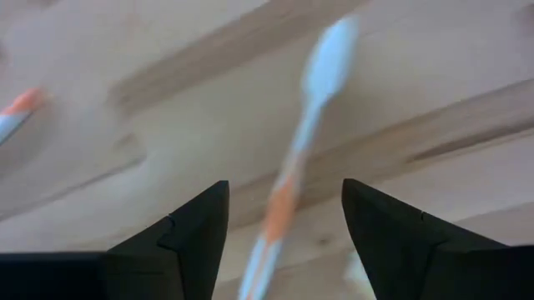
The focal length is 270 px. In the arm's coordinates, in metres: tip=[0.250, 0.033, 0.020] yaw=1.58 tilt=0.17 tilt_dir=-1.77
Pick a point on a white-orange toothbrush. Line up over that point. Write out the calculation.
White-orange toothbrush: pixel (288, 180)
Going straight down, the gripper lands at: (296, 164)
Error right in the image ~ -0.004 m
Error up in the image ~ -0.009 m
Image right, in the arm's axes = (cos(yaw), sin(yaw)) = (cos(1.58), sin(1.58)) = (-0.009, 1.000)
Image up, in the arm's axes = (-sin(yaw), cos(yaw)) = (-1.000, -0.009)
Move = error right * image right + error up * image up = -0.004 * (-0.009, 1.000) + (-0.009) * (-1.000, -0.009) = (0.009, -0.004) m
Target = tip + move = (0.250, 0.033) + (0.009, -0.004) = (0.259, 0.029) m
Length of the move = sqrt(0.009**2 + (-0.004)**2) = 0.010 m
Lined up before moving (within 0.02 m)? 0.010 < 0.02, so yes
